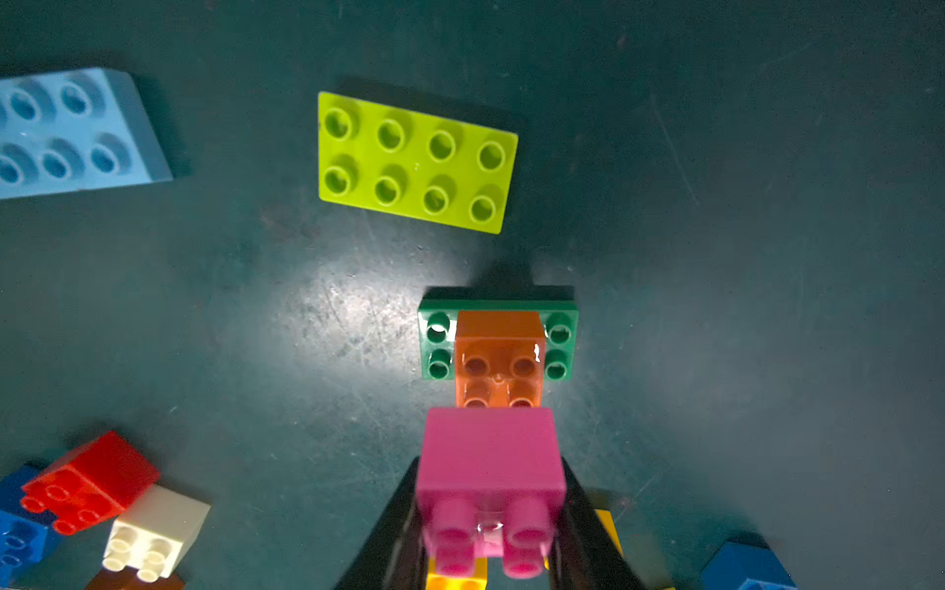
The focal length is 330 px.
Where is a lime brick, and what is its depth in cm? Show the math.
Location: (405, 162)
Edge pixels: (319, 145), (510, 182)
Span in pixels = √((510 - 319)² + (182 - 145)²) = 195 px
Real span ≈ 6.4 cm
Distance from the camera = focal length × real span / span in pixels = 330 × 6.4 / 195 = 10.8 cm
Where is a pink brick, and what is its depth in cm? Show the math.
Location: (490, 476)
Edge pixels: (416, 492), (564, 492)
Span in pixels = 564 - 416 = 148 px
Real span ≈ 3.2 cm
Distance from the camera = focal length × real span / span in pixels = 330 × 3.2 / 148 = 7.1 cm
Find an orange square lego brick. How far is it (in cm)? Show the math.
Location: (500, 339)
Edge pixels: (456, 359), (544, 359)
Span in pixels = 544 - 456 = 88 px
Real span ≈ 3.2 cm
Distance from the camera = focal length × real span / span in pixels = 330 × 3.2 / 88 = 12.0 cm
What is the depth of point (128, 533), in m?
0.165
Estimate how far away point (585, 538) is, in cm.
6.7
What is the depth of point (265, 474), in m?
0.177
